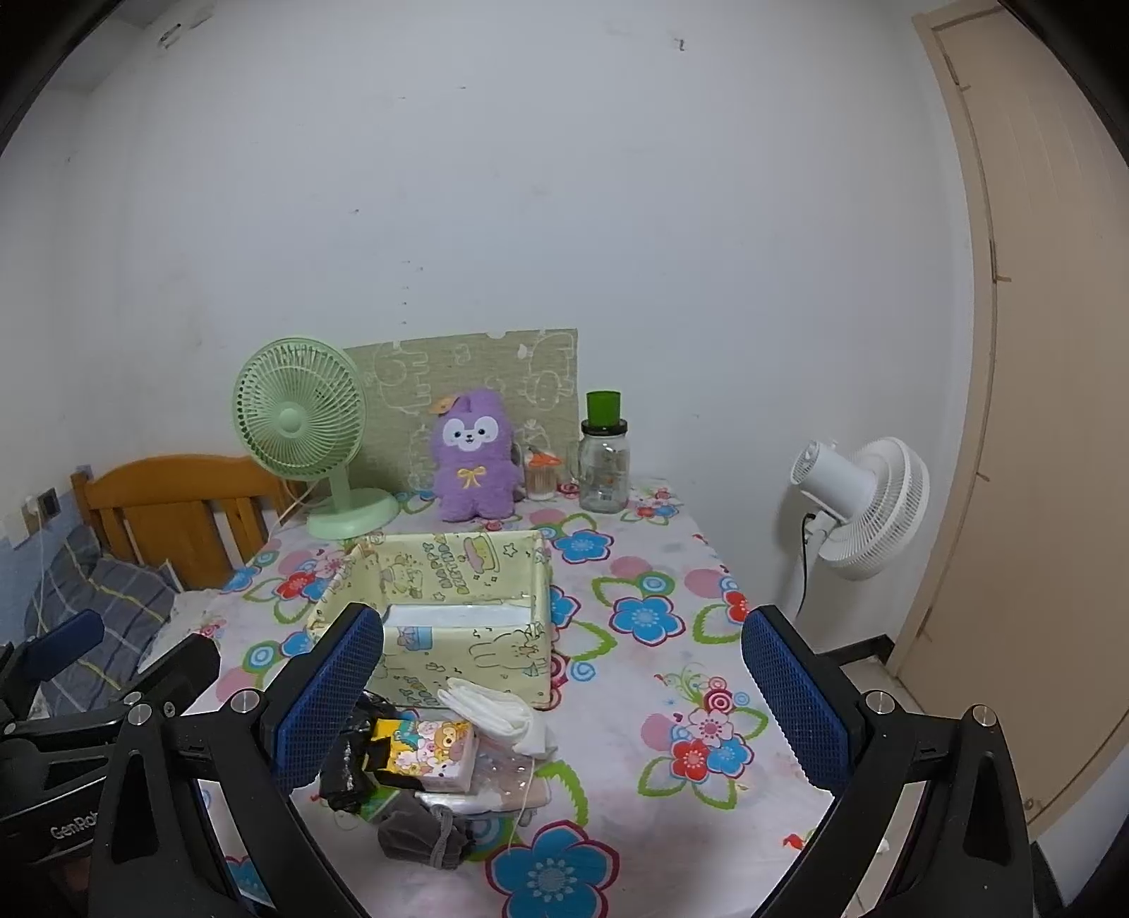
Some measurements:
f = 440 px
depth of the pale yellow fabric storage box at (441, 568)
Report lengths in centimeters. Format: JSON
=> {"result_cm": 43.9}
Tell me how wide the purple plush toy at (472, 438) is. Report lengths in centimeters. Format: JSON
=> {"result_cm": 12.7}
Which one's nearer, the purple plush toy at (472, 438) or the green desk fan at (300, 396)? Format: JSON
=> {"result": "green desk fan"}
